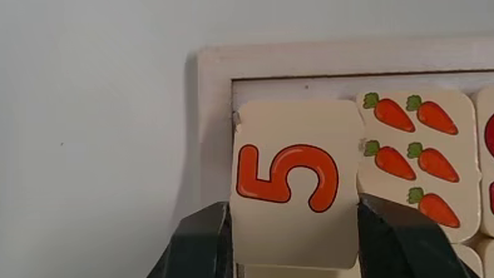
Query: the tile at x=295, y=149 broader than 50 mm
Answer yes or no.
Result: no
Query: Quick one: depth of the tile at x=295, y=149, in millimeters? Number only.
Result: 99
